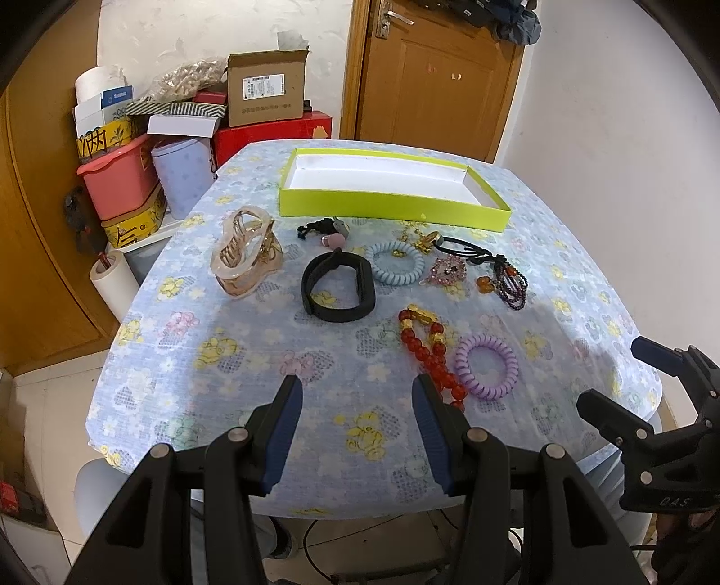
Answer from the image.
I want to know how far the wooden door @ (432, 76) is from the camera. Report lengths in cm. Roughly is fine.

82 cm.

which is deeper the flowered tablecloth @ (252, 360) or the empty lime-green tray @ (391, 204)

The empty lime-green tray.

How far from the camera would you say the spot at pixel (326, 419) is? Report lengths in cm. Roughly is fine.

15 cm.

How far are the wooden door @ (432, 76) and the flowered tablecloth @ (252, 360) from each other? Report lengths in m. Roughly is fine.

1.26 m.

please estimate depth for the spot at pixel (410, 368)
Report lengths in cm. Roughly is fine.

18 cm.

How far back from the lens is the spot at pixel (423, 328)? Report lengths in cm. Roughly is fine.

20 cm.

